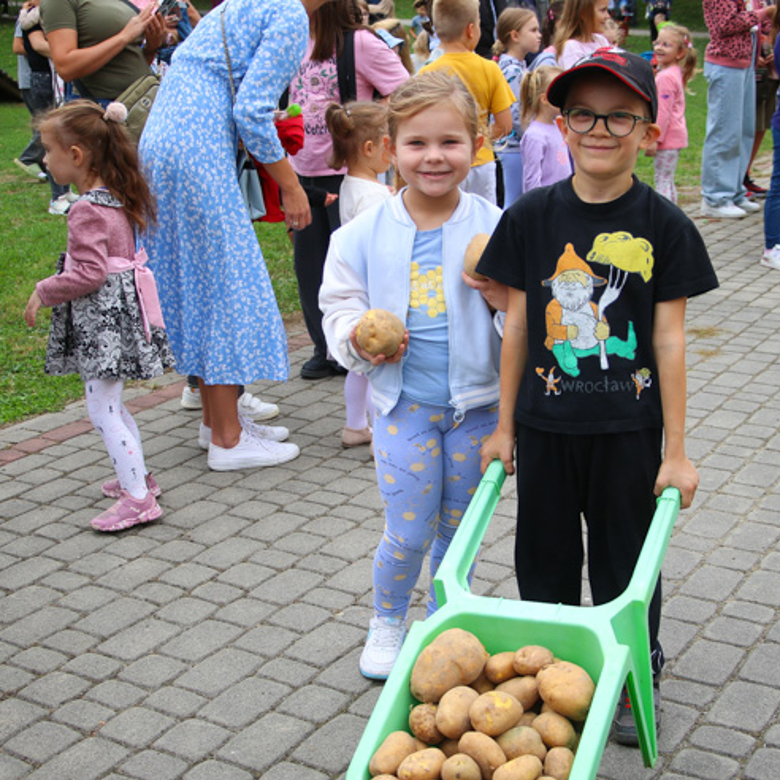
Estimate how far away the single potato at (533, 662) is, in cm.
242.4
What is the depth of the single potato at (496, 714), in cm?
231.1
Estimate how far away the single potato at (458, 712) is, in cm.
231.6
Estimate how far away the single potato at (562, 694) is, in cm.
231.6
